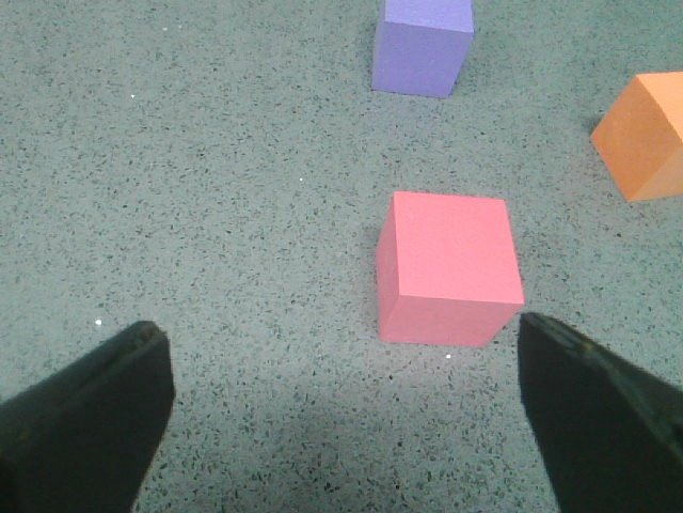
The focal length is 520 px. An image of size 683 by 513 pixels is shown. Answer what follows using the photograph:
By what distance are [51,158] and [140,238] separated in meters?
0.085

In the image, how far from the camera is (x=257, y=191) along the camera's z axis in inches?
13.26

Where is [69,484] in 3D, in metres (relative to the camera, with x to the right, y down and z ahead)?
(-0.037, 0.034, 0.071)

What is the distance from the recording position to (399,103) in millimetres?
395

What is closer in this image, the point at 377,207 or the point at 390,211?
the point at 390,211

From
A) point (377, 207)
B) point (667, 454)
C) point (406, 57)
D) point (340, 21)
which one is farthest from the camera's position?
point (340, 21)

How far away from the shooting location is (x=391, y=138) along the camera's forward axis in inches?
14.73

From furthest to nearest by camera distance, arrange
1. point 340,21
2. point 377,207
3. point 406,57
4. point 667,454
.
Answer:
point 340,21 > point 406,57 > point 377,207 > point 667,454

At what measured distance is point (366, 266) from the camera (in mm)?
316

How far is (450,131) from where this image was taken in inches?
15.11

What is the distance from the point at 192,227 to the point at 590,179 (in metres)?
0.275

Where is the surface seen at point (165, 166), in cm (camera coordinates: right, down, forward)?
(-11.4, -4.3, 34.0)

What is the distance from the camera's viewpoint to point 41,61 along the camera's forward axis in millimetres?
378

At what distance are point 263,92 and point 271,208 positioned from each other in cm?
10.4

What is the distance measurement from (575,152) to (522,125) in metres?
0.043

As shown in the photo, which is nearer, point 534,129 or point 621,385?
point 621,385

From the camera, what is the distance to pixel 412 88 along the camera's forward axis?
0.396 m

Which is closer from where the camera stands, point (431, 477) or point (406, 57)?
point (431, 477)

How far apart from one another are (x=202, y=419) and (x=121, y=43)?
0.287 meters

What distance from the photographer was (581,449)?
8.5 cm

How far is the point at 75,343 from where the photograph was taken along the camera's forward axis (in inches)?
10.74

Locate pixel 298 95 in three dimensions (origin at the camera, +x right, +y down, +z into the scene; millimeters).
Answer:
(-33, -101, 387)

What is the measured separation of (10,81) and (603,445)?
1.359ft
